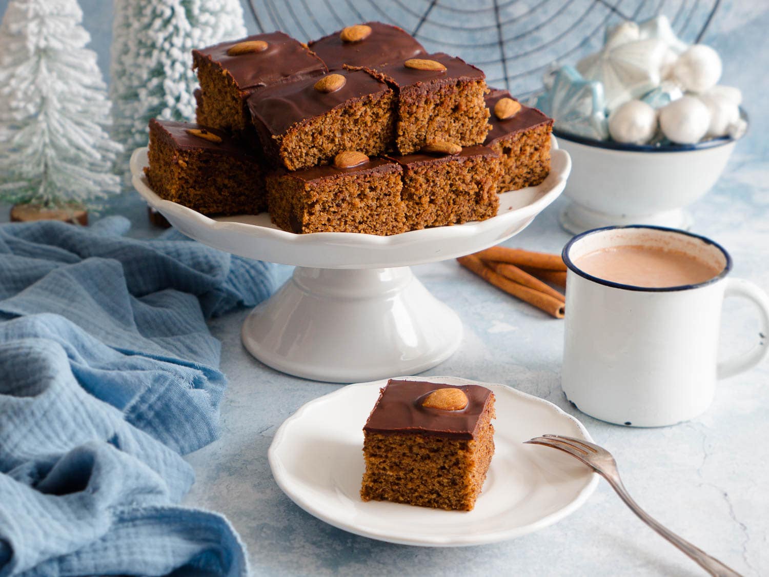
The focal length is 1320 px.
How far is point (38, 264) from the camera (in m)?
0.721
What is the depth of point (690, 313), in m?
0.607
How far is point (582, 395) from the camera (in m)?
0.637
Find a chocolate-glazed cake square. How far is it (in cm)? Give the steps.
Location: (324, 118)
Edges: (255, 125), (393, 110)
Span in the image = sqrt((393 - 255)^2 + (125 - 110)^2) = 139 px
Real span: about 6.8 cm
Depth = focal length * real span / span in the image = 1320 * 6.8 / 139 = 64.6 cm
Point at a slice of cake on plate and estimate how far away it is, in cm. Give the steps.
Location: (428, 444)
Edges: (361, 492), (493, 398)
Span in the image = sqrt((493 - 361)^2 + (492 - 398)^2) = 162 px
Real span: about 7.0 cm
Depth = focal length * real span / span in the image = 1320 * 7.0 / 162 = 57.0 cm
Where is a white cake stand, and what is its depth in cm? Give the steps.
Location: (355, 283)
Edges: (152, 206), (561, 191)
Span in the image = sqrt((561 - 152)^2 + (206 - 191)^2) = 409 px
Real span: about 21.3 cm
Depth = focal length * real span / span in the image = 1320 * 21.3 / 409 = 68.7 cm
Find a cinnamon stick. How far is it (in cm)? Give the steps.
Location: (513, 287)
Edges: (457, 258), (563, 313)
Span in the image = sqrt((563 - 457)^2 + (313 - 258)^2) = 119 px
Real span: about 6.9 cm
Depth = focal length * real span / span in the image = 1320 * 6.9 / 119 = 76.5 cm
